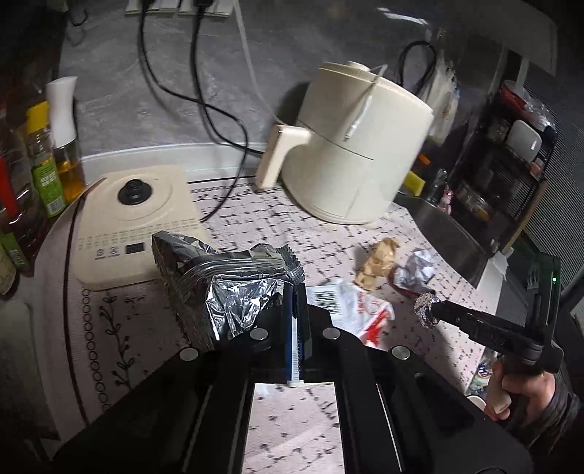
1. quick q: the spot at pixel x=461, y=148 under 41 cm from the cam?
no
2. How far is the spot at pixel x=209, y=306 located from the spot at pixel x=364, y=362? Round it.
8 cm
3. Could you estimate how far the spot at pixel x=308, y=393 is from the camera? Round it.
17 cm
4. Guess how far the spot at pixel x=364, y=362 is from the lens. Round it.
6 cm
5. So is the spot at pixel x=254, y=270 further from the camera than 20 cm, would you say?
no
